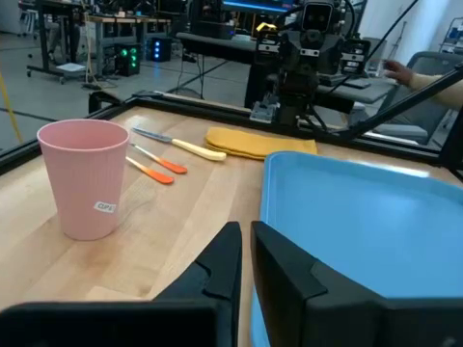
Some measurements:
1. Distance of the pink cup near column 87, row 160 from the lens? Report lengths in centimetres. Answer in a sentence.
From where the picture was taken, the pink cup near column 87, row 160 is about 27.6 centimetres away.
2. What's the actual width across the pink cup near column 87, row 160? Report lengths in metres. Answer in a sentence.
The physical width of the pink cup near column 87, row 160 comes out to 0.067 metres.
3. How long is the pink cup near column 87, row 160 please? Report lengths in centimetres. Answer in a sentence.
The object referred to as the pink cup near column 87, row 160 is roughly 12.4 centimetres long.
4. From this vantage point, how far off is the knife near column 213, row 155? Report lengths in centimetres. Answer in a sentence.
The depth of the knife near column 213, row 155 is 54.0 centimetres.
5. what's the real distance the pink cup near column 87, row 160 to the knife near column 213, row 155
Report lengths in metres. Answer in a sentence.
Going straight from the pink cup near column 87, row 160 to the knife near column 213, row 155 covers 0.288 metres.
